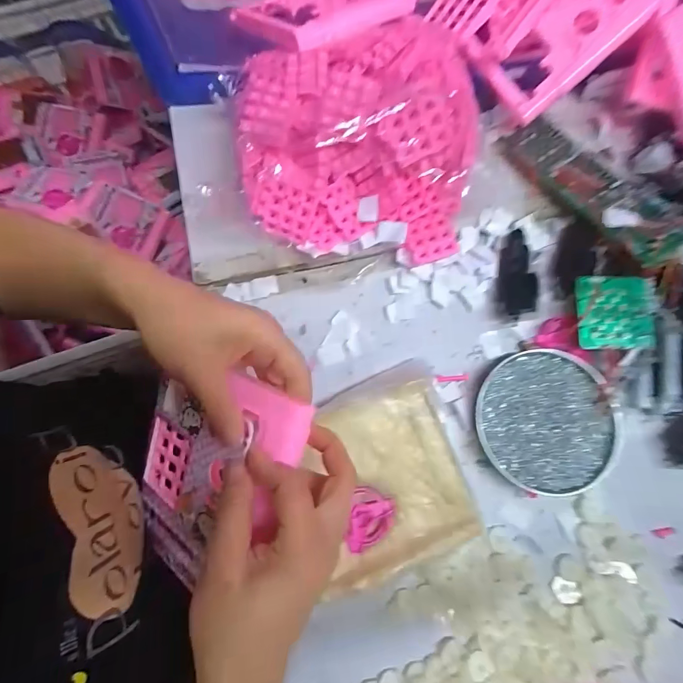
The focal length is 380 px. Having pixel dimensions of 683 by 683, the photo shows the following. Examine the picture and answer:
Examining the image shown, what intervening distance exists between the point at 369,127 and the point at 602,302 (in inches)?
11.10

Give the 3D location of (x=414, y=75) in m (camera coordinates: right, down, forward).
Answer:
(0.064, -0.233, 0.328)

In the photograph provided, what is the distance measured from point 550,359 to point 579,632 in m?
0.25

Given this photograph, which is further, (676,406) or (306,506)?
(676,406)

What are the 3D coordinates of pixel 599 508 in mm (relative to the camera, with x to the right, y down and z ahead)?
(253, 164, 368)

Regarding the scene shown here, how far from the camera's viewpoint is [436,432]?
14.15 inches

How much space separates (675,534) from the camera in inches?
14.49

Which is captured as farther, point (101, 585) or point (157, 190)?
point (157, 190)

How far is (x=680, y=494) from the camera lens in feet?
1.25

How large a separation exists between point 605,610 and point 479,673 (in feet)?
0.43

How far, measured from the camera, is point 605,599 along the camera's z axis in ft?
1.14

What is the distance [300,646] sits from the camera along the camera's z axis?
347mm

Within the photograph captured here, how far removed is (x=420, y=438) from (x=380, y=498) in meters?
0.07

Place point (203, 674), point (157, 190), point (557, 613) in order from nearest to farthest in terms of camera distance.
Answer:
point (203, 674) < point (557, 613) < point (157, 190)

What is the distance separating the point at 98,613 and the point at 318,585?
128 mm

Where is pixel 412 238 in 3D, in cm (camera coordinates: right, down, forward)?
(7.6, -11.0, 39.9)

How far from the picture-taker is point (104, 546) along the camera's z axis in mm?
230

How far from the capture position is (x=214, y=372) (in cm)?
23.9

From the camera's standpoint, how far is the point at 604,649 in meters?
0.34

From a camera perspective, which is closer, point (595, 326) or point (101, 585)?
point (101, 585)

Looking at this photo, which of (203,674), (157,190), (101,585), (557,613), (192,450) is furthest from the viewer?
(157,190)

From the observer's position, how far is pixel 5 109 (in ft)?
3.11

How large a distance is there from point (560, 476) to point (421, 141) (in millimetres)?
336
